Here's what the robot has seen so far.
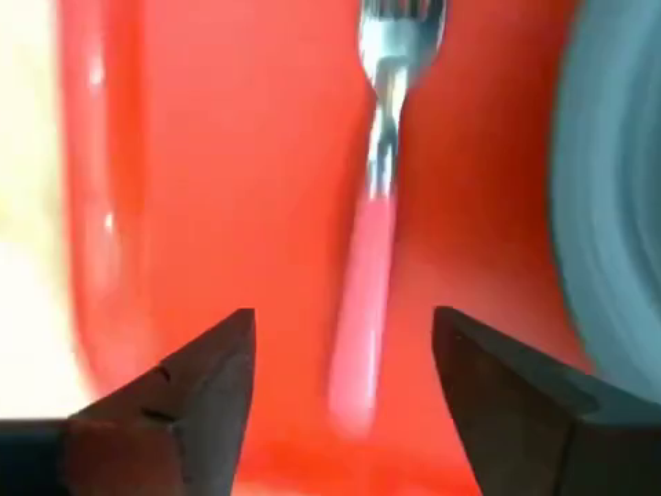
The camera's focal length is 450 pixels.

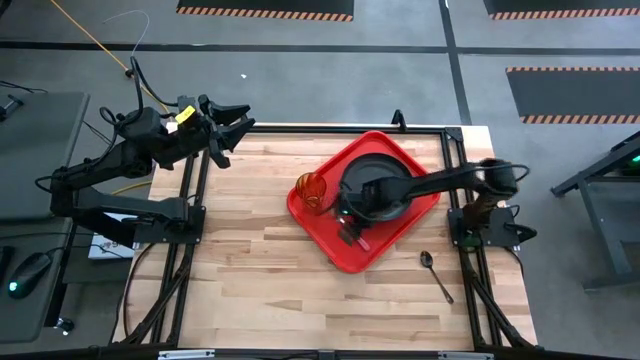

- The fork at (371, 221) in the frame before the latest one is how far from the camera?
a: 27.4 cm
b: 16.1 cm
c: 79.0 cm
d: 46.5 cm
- b
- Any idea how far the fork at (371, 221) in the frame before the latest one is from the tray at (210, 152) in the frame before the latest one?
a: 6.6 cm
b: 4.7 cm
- a
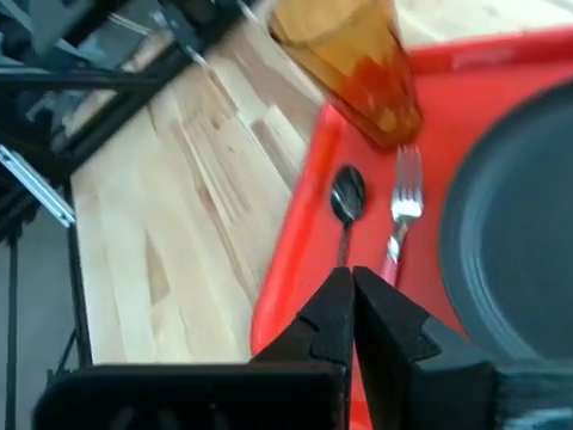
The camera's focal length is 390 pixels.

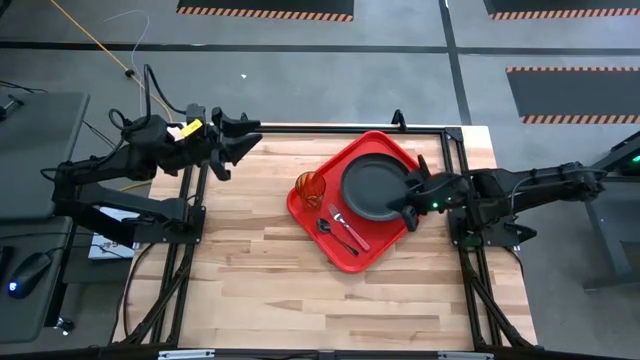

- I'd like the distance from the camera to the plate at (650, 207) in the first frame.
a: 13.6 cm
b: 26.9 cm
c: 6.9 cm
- a
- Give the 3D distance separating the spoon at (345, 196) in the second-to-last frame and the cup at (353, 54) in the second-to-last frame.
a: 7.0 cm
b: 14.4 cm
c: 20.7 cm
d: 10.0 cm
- b
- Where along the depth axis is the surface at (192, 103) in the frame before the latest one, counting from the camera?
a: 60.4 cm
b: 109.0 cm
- a
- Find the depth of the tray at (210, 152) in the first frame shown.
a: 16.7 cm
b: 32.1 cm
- a
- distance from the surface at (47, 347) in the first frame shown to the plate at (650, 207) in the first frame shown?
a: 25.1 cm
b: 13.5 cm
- a
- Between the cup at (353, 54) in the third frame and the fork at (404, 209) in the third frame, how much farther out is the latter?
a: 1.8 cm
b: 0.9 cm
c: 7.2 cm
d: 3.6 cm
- c
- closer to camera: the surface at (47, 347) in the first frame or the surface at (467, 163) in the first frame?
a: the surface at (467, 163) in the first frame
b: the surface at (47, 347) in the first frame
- a
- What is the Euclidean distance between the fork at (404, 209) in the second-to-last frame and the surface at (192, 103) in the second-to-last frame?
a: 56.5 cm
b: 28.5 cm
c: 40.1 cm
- c
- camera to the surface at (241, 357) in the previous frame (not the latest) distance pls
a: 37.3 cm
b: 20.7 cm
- a
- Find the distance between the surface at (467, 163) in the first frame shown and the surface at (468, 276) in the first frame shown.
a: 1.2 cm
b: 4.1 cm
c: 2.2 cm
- b
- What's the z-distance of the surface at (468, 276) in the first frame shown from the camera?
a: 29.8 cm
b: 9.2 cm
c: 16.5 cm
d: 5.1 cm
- c
